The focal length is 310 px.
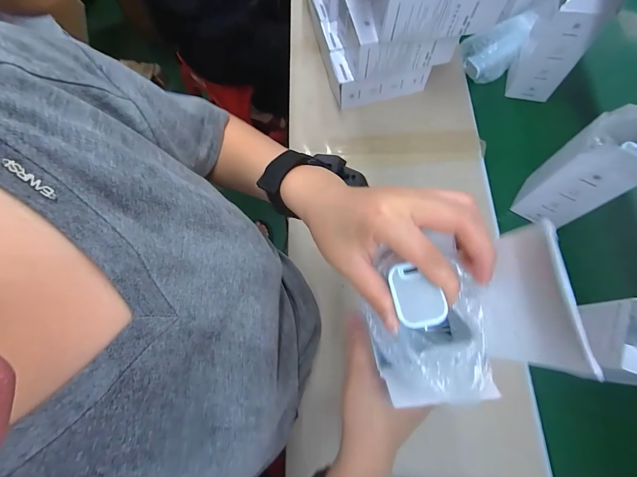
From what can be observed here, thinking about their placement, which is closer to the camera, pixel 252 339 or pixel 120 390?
pixel 120 390

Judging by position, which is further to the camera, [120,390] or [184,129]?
[184,129]

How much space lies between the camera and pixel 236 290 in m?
0.205

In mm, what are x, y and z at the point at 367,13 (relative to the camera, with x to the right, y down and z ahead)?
(74, -339, 473)

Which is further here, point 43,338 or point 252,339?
point 252,339

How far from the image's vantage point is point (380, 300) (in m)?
0.196

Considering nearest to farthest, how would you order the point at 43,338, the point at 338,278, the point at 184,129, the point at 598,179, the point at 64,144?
the point at 43,338, the point at 64,144, the point at 184,129, the point at 598,179, the point at 338,278

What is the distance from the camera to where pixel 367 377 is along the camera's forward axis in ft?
0.817

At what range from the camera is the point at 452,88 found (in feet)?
2.095

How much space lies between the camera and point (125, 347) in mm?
159

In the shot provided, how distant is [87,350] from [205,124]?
20.5cm

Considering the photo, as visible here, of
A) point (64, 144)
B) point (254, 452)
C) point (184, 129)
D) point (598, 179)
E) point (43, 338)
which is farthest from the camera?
point (598, 179)

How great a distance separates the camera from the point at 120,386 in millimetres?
153

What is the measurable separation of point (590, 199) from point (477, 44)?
359 millimetres

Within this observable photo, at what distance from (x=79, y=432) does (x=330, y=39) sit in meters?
0.631

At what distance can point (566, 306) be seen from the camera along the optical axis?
0.145 m

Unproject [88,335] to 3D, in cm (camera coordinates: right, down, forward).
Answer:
(-10.9, 4.6, 14.8)

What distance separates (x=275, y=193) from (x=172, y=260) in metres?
0.101

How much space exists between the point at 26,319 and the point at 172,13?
1105mm

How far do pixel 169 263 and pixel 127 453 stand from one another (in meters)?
0.094

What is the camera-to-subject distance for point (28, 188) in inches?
5.78

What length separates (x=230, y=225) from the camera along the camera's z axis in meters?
0.212

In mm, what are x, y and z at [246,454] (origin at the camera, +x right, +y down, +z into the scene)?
(-43, 131, 190)
